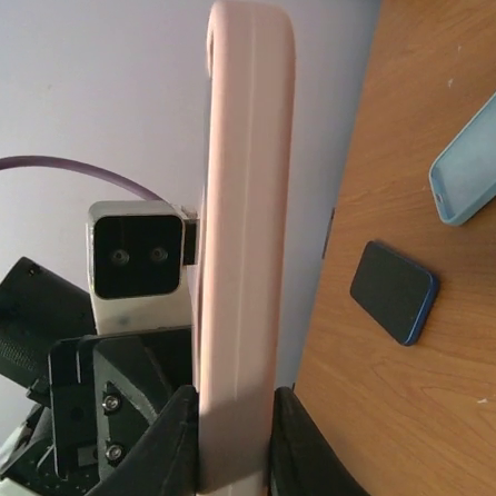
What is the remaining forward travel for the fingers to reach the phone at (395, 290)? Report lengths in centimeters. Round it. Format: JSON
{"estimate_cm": 29}

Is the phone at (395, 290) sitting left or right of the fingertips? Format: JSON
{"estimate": "right"}

